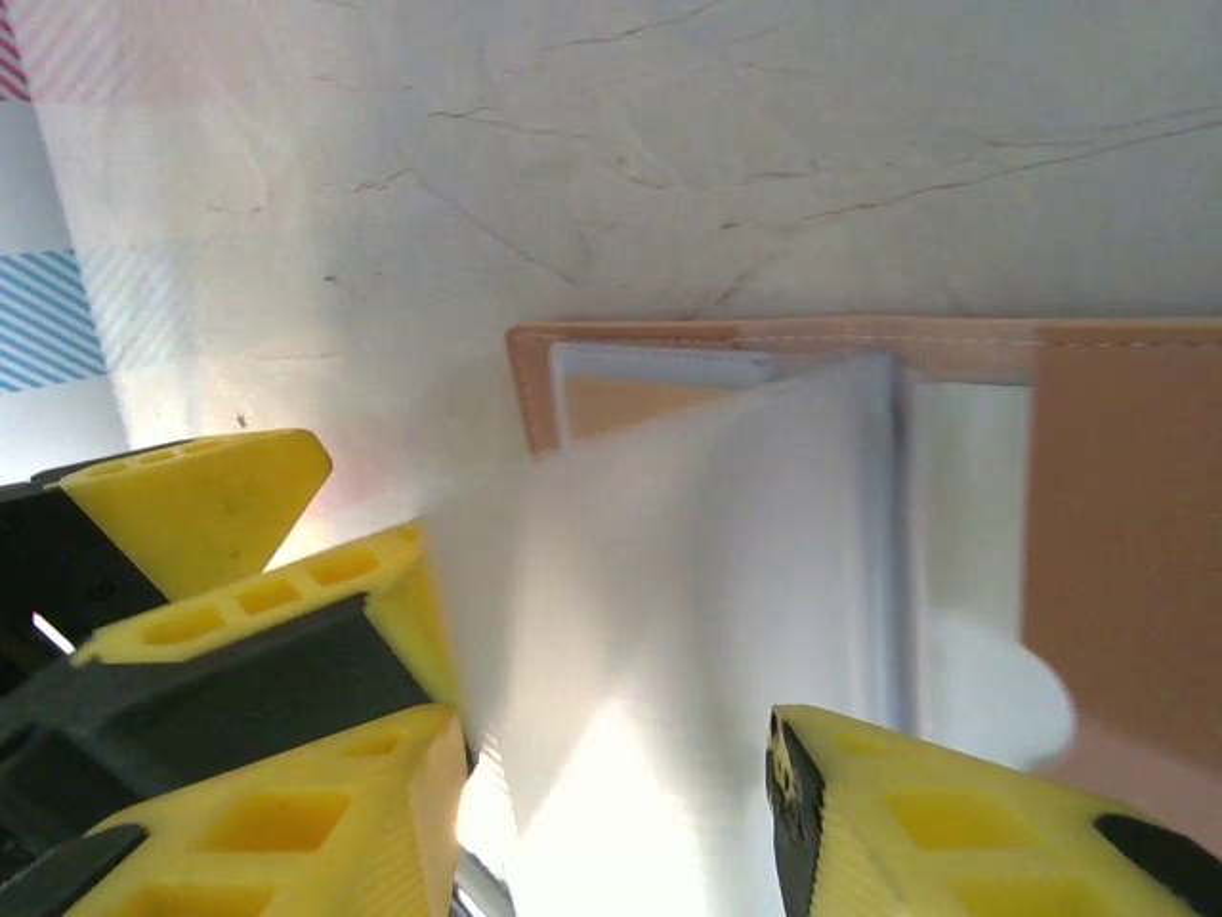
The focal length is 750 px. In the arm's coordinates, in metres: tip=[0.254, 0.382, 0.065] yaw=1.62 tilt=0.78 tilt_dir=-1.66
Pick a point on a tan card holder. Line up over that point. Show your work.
Tan card holder: at (1121, 572)
Going straight down, the gripper lands at: (706, 677)
Gap right in the picture ≈ 0.040 m
Gap up in the picture ≈ 0.020 m
Picture right, in the arm's axes = (cos(yaw), sin(yaw)) = (cos(1.62), sin(1.62)) = (-0.049, 0.999)
Picture up, in the arm's axes = (-sin(yaw), cos(yaw)) = (-0.999, -0.049)
Move = gap right * picture right + gap up * picture up = 0.040 * (-0.049, 0.999) + 0.020 * (-0.999, -0.049) = (-0.022, 0.039) m
Goal = tip + move = (0.254, 0.382) + (-0.022, 0.039) = (0.232, 0.421) m
Length of the move = sqrt((-0.022)^2 + 0.039^2) = 0.045 m
Already lined up (within 0.02 m)? 0.045 >= 0.02, so no
